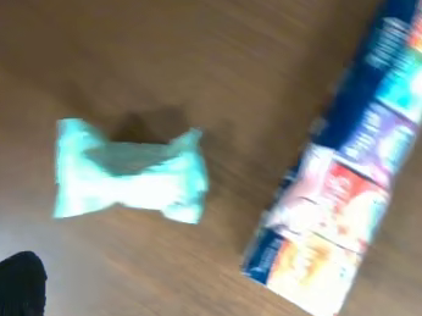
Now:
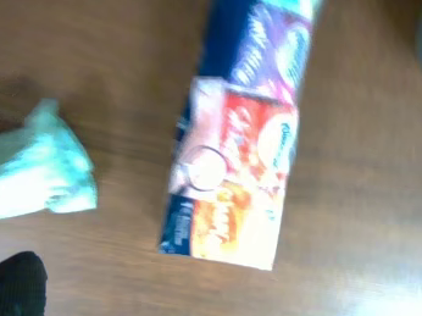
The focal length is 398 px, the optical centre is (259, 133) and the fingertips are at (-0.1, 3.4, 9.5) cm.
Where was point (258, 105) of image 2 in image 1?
[357, 179]
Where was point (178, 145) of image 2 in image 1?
[282, 192]
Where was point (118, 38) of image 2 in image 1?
[255, 98]
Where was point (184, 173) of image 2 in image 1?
[282, 215]
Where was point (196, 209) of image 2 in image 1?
[284, 246]
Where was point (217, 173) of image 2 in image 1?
[310, 222]
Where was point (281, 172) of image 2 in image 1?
[361, 238]
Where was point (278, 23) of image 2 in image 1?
[389, 120]
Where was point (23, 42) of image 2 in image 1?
[186, 83]
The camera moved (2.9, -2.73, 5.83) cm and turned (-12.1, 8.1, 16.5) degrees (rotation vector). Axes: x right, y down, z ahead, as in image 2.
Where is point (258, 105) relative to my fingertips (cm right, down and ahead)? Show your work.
In image 1: (357, 179)
Lens distortion: small
Corrected for the turn = (357, 179) rotated by (12.1, -8.1, -16.5) degrees = (297, 74)
Shift in x = 297 - 258 = 39 px
Pixels from centre = 297 - 259 = 38 px
Depth = (focal length * move right - pixels from centre * move ahead) / shift = (398 * 2.9 - 38 * 5.83) / 39 = (1154.2 - 221.54) / 39 = 932.66 / 39 = 23.9 cm
Right of the camera = (x - centre x) * depth / focal length = (258 - 259) * 23.9 / 398 = -0.1 cm
Down from the camera = (y - centre y) * depth / focal length = (105 - 133) * 23.9 / 398 = -1.7 cm
Offset = (right, down, depth) - fingertips = (-0.1, -1.7, 23.9) - (-0.1, 3.4, 9.5) = (0.0, -5.1, 14.4) cm
If I closed now, would that point be between the fingertips? no
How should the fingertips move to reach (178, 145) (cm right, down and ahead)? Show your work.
In image 1: (282, 192)
Lens distortion: small
Corrected for the turn = (282, 192) rotated by (12.1, -8.1, -16.5) degrees = (230, 108)
Shift in x = 230 - 178 = 52 px
Pixels from centre = 230 - 259 = -29 px
Depth = (focal length * move right - pixels from centre * move ahead) / shift = (398 * 2.9 - (-29) * 5.83) / 52 = (1154.2 - (-169.07)) / 52 = 1323.27 / 52 = 25.4 cm
Right of the camera = (x - centre x) * depth / focal length = (178 - 259) * 25.4 / 398 = -5.2 cm
Down from the camera = (y - centre y) * depth / focal length = (145 - 133) * 25.4 / 398 = 0.8 cm
Offset = (right, down, depth) - fingertips = (-5.2, 0.8, 25.4) - (-0.1, 3.4, 9.5) = (-5.1, -2.6, 15.9) cm
If I closed now, would that point be between the fingertips? no
